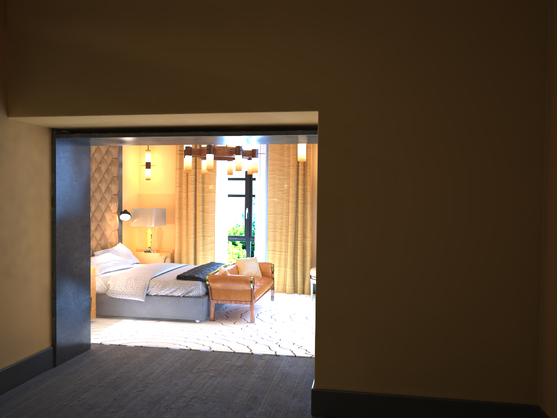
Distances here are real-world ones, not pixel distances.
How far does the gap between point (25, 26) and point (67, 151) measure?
1.17 m

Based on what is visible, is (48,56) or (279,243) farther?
(279,243)

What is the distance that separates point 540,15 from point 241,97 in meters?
2.08

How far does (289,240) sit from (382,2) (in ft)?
17.0

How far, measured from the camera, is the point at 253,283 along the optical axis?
6.17m

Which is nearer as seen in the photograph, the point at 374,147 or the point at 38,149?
the point at 374,147

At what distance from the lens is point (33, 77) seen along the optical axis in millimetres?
3814

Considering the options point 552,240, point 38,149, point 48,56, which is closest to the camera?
point 552,240

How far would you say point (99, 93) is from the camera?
3.72 m

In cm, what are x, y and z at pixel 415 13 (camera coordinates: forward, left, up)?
(332, -94, 141)

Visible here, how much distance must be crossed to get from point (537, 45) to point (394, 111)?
100 cm

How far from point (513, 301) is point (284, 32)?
8.06 feet

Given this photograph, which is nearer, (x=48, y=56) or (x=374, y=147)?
(x=374, y=147)

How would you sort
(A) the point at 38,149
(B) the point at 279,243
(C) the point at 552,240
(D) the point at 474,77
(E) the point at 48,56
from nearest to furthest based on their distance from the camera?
(C) the point at 552,240 → (D) the point at 474,77 → (E) the point at 48,56 → (A) the point at 38,149 → (B) the point at 279,243

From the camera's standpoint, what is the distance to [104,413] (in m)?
3.50

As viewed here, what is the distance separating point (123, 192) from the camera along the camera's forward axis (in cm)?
826

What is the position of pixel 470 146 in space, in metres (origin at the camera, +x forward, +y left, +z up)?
(3.28, -1.30, 0.49)

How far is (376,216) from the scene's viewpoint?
3.40 metres

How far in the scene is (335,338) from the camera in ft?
11.4

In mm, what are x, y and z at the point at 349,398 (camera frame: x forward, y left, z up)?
(3449, -508, -1279)

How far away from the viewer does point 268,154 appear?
8331 mm

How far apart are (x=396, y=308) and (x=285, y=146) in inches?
204

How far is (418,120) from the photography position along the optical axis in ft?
10.9
